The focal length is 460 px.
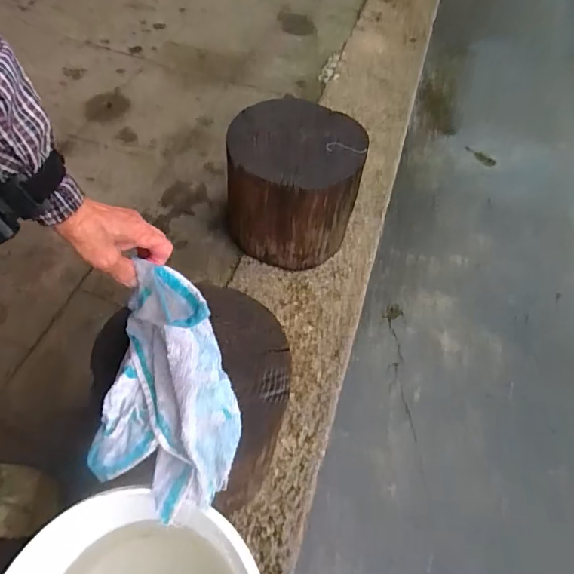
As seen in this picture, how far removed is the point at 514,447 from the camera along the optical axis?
0.962 m

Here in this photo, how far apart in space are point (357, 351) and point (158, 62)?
1.186 metres

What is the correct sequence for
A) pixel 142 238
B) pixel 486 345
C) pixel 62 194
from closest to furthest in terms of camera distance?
pixel 62 194
pixel 142 238
pixel 486 345

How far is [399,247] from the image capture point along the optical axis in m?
1.215

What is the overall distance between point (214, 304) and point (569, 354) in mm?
900

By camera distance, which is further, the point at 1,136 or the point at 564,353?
the point at 564,353

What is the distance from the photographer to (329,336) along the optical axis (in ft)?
3.064

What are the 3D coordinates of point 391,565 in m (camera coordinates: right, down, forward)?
(0.171, 0.461, 0.799)

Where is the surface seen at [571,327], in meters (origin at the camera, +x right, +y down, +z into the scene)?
(0.671, 0.094, 1.151)

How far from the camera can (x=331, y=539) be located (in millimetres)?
806

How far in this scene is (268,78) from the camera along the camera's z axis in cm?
144.8

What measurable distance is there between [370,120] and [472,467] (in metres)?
0.987

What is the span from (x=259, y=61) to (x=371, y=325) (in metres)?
0.971

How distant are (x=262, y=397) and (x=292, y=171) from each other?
1.429 ft

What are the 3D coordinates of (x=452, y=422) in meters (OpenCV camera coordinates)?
(0.333, 0.271, 0.970)

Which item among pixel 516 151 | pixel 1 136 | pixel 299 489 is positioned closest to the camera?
pixel 1 136

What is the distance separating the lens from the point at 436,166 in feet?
4.735

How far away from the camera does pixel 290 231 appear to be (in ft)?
2.997

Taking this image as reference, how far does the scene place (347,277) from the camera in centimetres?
101.3

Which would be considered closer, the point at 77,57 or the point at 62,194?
the point at 62,194

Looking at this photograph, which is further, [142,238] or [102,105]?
[102,105]

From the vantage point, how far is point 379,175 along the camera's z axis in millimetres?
1226

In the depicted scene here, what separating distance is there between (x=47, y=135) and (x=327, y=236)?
26.35 inches
